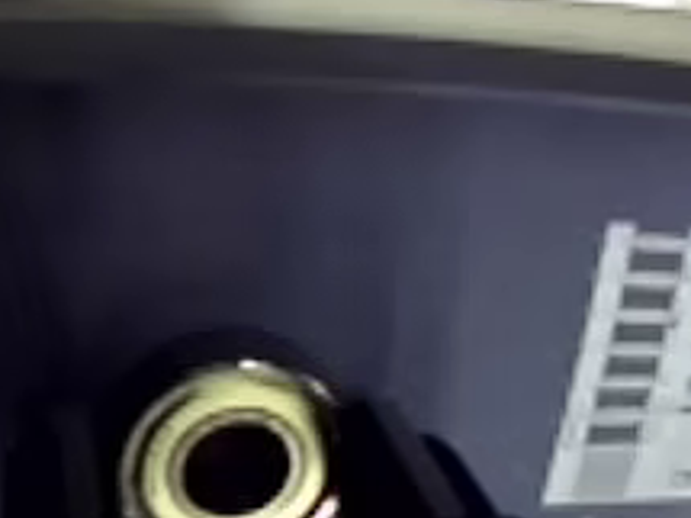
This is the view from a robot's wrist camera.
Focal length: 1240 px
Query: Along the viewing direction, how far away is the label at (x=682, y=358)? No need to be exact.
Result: Somewhere near 8 inches.
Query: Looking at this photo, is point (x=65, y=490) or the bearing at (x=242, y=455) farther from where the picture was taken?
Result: Farther: the bearing at (x=242, y=455)
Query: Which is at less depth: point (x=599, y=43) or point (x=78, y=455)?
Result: Point (x=78, y=455) is the nearer one.
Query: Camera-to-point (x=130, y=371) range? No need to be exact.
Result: It's about 7 inches away.
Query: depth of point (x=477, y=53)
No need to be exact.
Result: Maybe 6 inches.
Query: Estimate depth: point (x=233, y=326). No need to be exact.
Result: Around 7 inches.
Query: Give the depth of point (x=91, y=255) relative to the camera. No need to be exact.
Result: Close to 7 inches.
